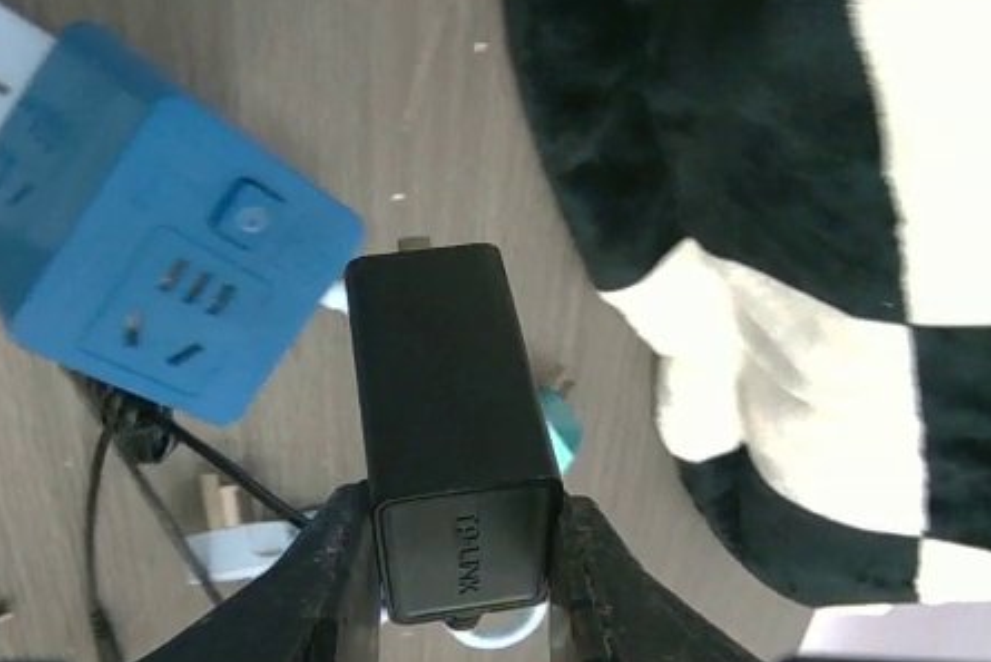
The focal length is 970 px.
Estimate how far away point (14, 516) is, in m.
0.303
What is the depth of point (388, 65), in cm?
29.9
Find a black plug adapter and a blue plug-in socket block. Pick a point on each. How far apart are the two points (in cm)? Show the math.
Black plug adapter: at (464, 480), depth ≈ 12.5 cm
Blue plug-in socket block: at (157, 246), depth ≈ 19.0 cm
Offset across the image ≈ 7.4 cm
Depth offset = 19.0 - 12.5 = 6.5 cm
Distance = √(offset across the image² + depth offset²) = √(7.4² + 6.5²) = 9.8 cm
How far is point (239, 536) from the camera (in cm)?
32.0
